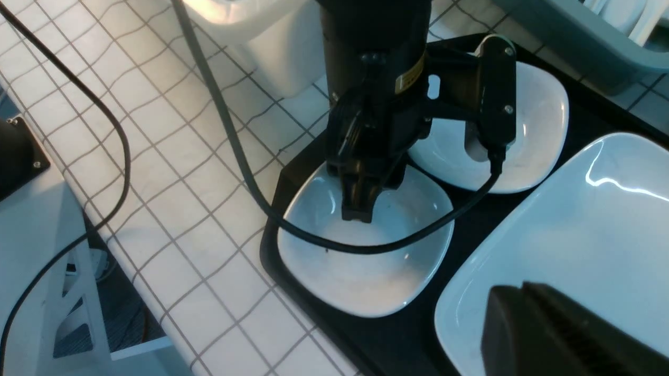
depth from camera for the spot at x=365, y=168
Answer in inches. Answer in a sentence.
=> The distance between the camera and the spot at x=365, y=168 comes out to 11.9 inches.
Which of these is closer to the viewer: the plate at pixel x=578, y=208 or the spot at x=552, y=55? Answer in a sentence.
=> Of the two, the plate at pixel x=578, y=208 and the spot at x=552, y=55, the one nearest the camera is the plate at pixel x=578, y=208.
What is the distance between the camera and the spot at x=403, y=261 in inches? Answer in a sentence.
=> From where the picture was taken, the spot at x=403, y=261 is about 15.0 inches away.
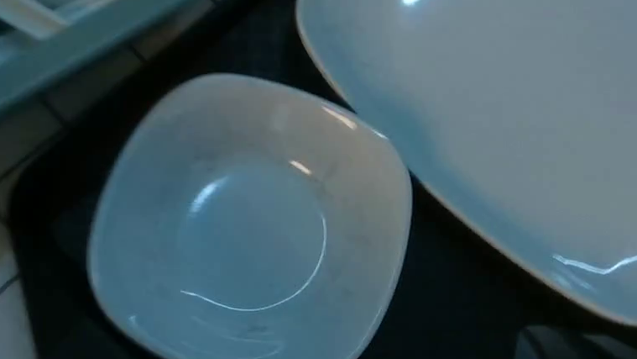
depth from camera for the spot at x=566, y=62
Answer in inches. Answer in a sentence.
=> The distance between the camera and the spot at x=566, y=62 comes out to 14.9 inches.
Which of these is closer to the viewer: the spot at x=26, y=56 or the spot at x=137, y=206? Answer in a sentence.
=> Of the two, the spot at x=26, y=56 and the spot at x=137, y=206, the one nearest the camera is the spot at x=26, y=56.
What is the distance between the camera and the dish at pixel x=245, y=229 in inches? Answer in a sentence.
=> From where the picture was taken, the dish at pixel x=245, y=229 is about 12.8 inches away.
